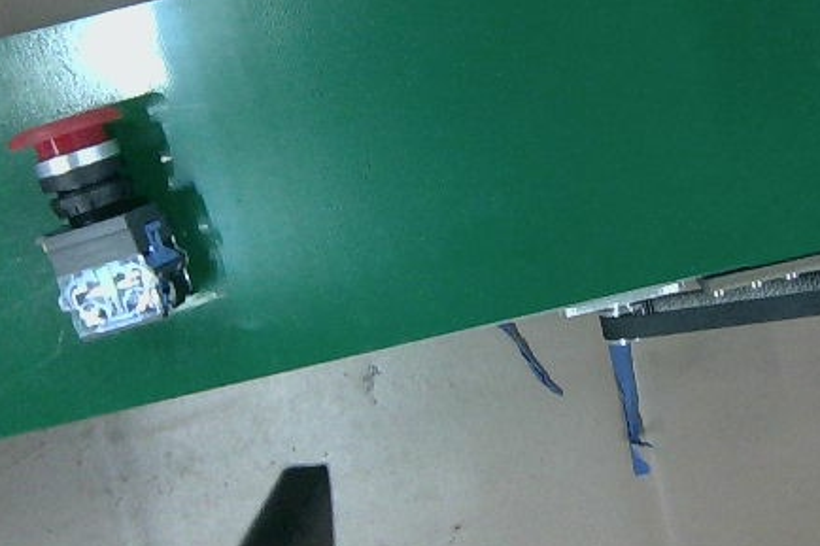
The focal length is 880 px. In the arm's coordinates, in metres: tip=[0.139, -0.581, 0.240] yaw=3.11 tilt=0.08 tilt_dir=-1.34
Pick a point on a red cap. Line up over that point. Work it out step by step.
Red cap: pixel (61, 136)
Going straight down, the gripper lands at: (572, 302)
Error right in the picture ~ -0.186 m
Error up in the picture ~ 0.068 m
Picture right, in the arm's axes = (cos(yaw), sin(yaw)) = (cos(3.11), sin(3.11)) = (-1.000, 0.032)
Picture up, in the arm's axes = (-sin(yaw), cos(yaw)) = (-0.032, -1.000)
Move = error right * picture right + error up * picture up = -0.186 * (-1.000, 0.032) + 0.068 * (-0.032, -1.000) = (0.184, -0.074) m
New position = tip + move = (0.139, -0.581) + (0.184, -0.074) = (0.323, -0.655) m
Length of the move = sqrt(0.184**2 + (-0.074)**2) = 0.198 m
Lined up before moving (within 0.02 m)? 0.198 >= 0.02, so no
